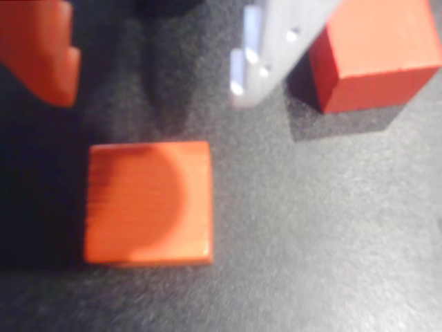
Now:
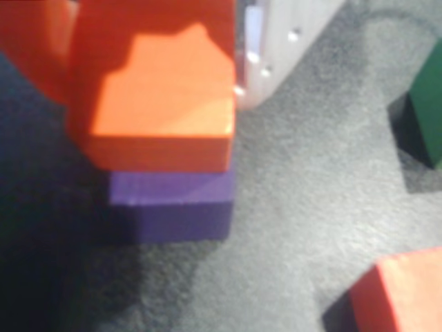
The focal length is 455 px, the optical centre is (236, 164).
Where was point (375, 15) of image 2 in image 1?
out of view
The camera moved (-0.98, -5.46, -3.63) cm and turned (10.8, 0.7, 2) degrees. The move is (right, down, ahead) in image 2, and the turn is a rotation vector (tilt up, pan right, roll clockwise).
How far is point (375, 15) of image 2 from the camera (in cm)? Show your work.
Same point in image 1: out of view, so can't triangulate
Estimated depth: about 12.7 cm
